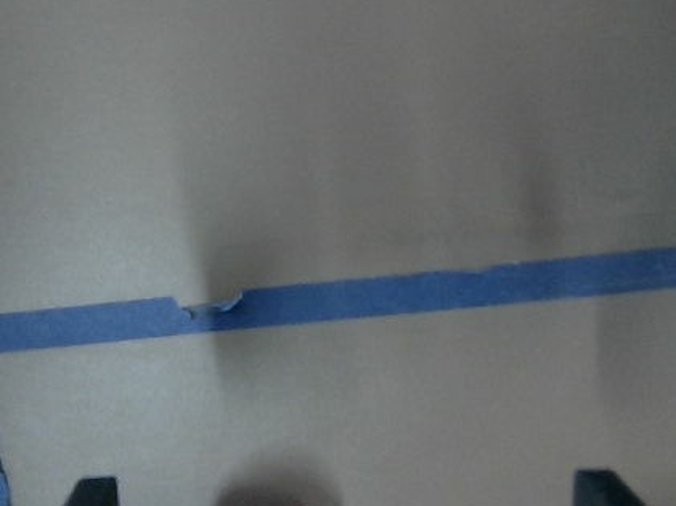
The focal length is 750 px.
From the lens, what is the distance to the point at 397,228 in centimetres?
17.5

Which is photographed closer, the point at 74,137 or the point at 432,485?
the point at 74,137

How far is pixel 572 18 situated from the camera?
0.164 meters

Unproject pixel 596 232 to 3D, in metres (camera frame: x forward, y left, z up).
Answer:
(0.177, -0.059, 0.005)

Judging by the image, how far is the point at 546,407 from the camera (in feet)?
0.615

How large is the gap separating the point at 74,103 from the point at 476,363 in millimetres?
112

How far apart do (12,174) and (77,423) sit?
0.209 feet

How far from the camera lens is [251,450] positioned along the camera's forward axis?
188 mm

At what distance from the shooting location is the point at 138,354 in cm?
18.0

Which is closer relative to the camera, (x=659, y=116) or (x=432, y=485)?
(x=659, y=116)

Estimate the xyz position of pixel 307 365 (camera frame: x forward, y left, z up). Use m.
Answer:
(0.183, 0.008, -0.027)

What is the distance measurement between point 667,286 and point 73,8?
150mm

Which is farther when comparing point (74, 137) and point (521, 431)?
point (521, 431)

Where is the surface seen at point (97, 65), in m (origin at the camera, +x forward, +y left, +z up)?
(0.162, 0.054, 0.042)

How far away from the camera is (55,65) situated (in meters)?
0.162

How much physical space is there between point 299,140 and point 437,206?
35mm

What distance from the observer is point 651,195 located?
17.5 cm

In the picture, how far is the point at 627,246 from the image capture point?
178 mm

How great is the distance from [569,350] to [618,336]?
12 mm

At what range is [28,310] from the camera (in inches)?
6.93

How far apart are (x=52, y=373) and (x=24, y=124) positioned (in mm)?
61
